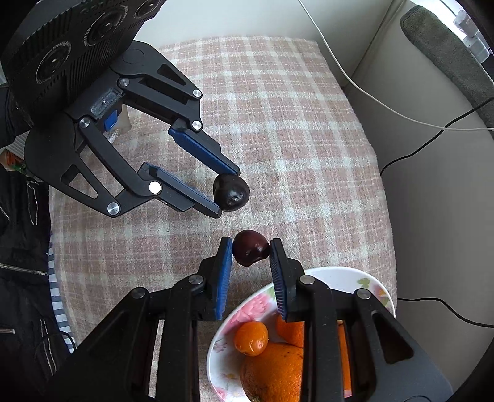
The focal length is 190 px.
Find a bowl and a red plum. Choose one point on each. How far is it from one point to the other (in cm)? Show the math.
Bowl: pixel (345, 273), depth ≈ 12.8 cm
Red plum: pixel (250, 247), depth ≈ 11.2 cm
Gap in the image plane ≈ 8.2 cm
Depth gap = 12.8 − 11.2 = 1.6 cm
Straight-line distance = √(gap in the image plane² + depth gap²) = √(8.2² + 1.6²) = 8.4 cm
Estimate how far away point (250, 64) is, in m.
0.22
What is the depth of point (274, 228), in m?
0.17
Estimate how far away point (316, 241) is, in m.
0.17
